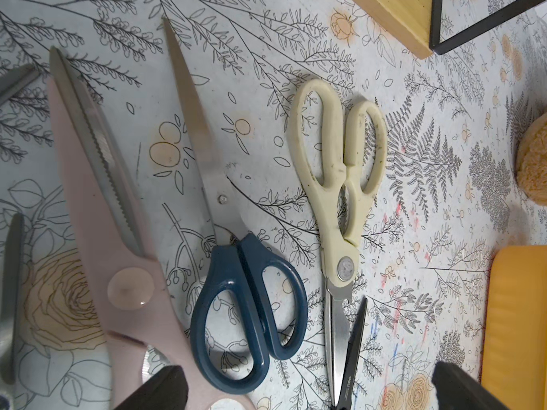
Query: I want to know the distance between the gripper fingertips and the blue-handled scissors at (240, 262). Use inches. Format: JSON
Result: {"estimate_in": 2.3}
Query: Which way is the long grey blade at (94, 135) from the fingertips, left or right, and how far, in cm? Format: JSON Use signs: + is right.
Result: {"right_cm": -8.3}
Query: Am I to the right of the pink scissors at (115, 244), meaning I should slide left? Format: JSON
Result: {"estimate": true}
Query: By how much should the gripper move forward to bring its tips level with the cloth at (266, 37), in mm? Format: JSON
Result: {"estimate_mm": 120}
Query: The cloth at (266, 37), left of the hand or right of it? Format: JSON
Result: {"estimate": "left"}
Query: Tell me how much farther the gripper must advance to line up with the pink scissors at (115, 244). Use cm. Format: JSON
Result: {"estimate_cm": 3.0}
